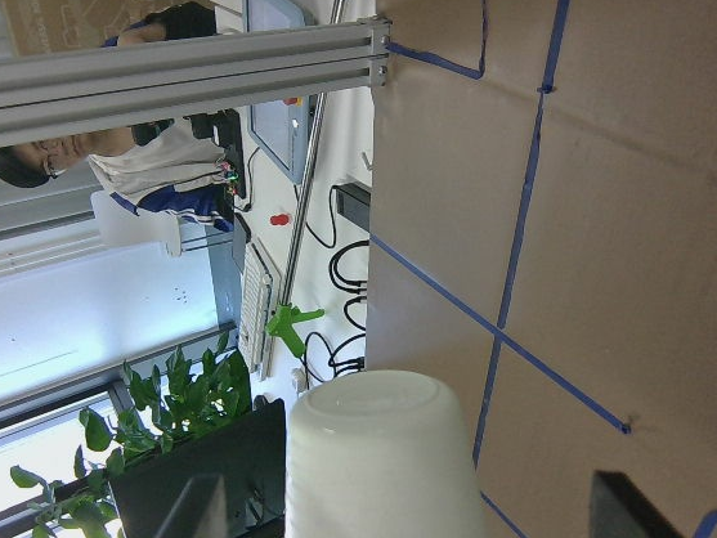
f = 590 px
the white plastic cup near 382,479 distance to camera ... 17.1 centimetres.
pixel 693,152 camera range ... 39.7 centimetres.
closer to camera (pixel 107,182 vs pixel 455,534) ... Pixel 455,534.
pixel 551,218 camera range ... 51.7 centimetres.
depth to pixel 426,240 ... 68.1 centimetres.
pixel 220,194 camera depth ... 169.4 centimetres.
